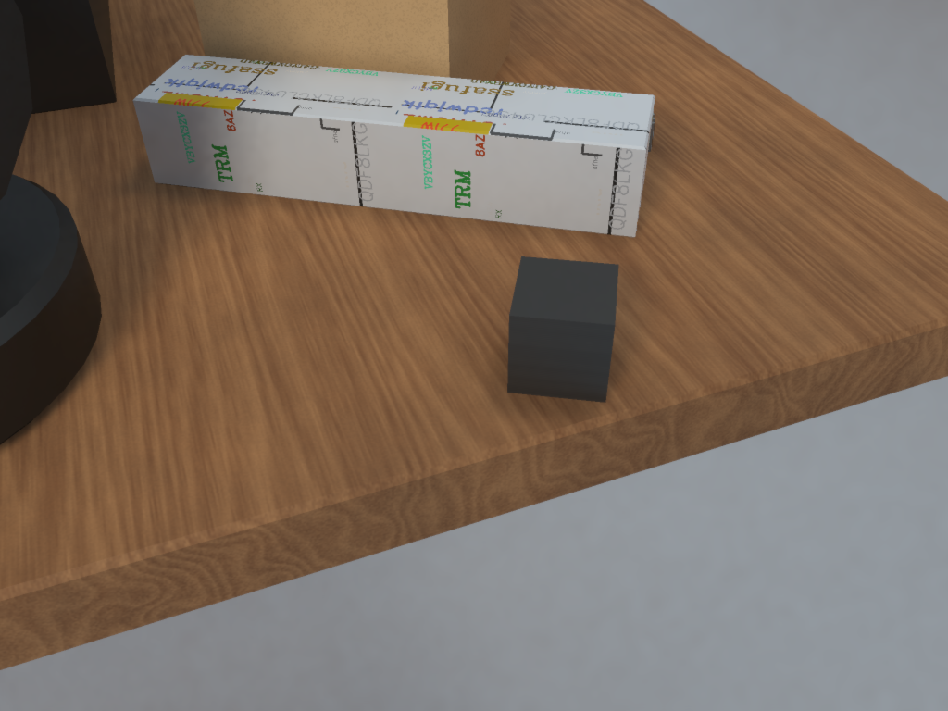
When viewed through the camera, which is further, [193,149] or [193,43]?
[193,43]

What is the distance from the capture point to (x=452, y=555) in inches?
53.95

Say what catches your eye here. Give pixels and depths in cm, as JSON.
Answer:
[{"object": "box", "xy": [401, 142], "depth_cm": 32.9}]

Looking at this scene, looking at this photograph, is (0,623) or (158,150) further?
(158,150)

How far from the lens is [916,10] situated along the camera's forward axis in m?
3.069

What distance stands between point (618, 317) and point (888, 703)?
1.117 meters

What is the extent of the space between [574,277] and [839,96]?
260.8 centimetres

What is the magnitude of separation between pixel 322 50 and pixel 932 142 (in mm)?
2391

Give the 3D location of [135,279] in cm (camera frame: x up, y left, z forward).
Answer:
(2.7, 11.8, 31.7)

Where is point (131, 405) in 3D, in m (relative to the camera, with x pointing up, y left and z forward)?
(-0.015, 0.101, 0.268)

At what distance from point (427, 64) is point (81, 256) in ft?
0.510

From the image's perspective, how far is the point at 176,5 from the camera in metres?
0.522

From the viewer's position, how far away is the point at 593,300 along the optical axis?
0.257m

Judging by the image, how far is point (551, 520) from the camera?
1.419m

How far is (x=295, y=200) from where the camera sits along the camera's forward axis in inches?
14.02

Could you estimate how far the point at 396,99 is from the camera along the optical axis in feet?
1.115

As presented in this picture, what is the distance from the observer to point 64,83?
1.349 feet

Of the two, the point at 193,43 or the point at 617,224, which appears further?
the point at 193,43
